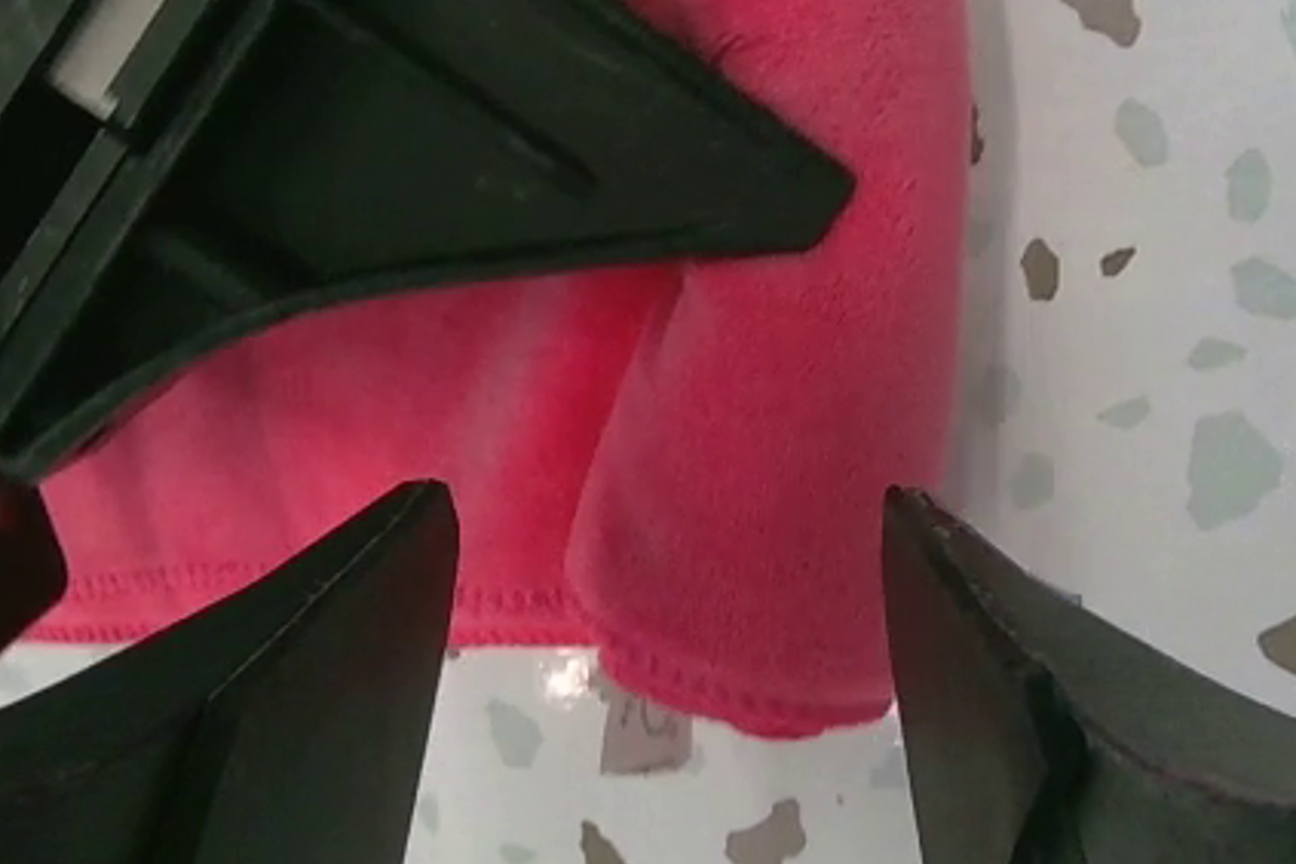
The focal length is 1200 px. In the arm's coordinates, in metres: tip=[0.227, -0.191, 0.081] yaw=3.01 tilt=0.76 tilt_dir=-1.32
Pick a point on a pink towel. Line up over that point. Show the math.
Pink towel: at (666, 445)
Going straight down, the gripper lands at: (739, 448)
Gap right in the image ≈ -0.011 m
Gap up in the image ≈ 0.000 m
Image right, in the arm's axes = (cos(yaw), sin(yaw)) = (cos(3.01), sin(3.01)) = (-0.991, 0.131)
Image up, in the arm's axes = (-sin(yaw), cos(yaw)) = (-0.131, -0.991)
Move = gap right × image right + gap up × image up = -0.011 × (-0.991, 0.131) + 0.000 × (-0.131, -0.991) = (0.011, -0.001) m
New position = tip + move = (0.227, -0.191) + (0.011, -0.001) = (0.238, -0.192) m
Length of the move = √(0.011² + (-0.001)²) = 0.011 m
Lined up before the move (within 0.02 m)? 0.011 < 0.02, so yes
